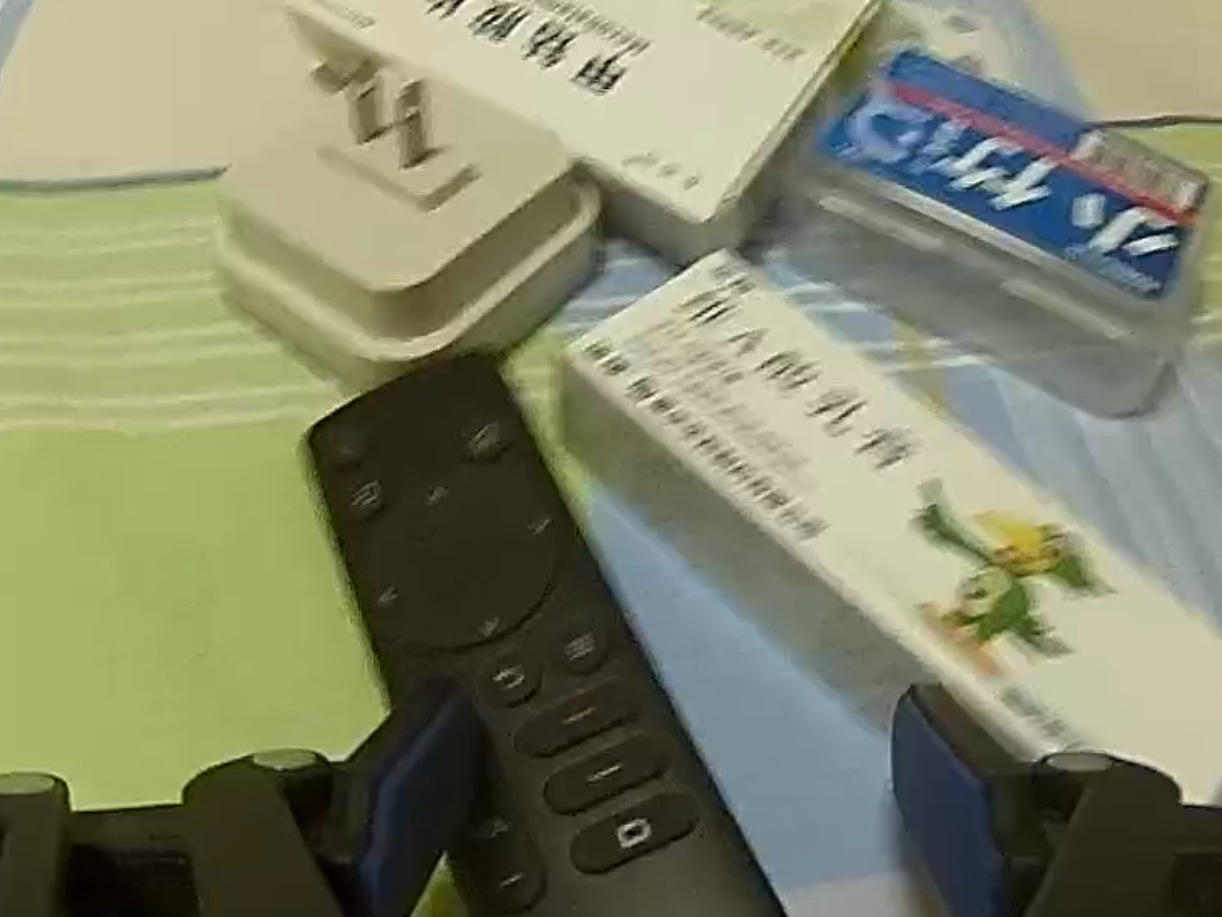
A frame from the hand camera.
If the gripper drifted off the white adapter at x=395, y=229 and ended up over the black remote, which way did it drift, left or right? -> right
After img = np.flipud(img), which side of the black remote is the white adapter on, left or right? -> left
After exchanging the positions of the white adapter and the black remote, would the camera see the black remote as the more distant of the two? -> yes
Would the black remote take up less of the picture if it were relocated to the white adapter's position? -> yes
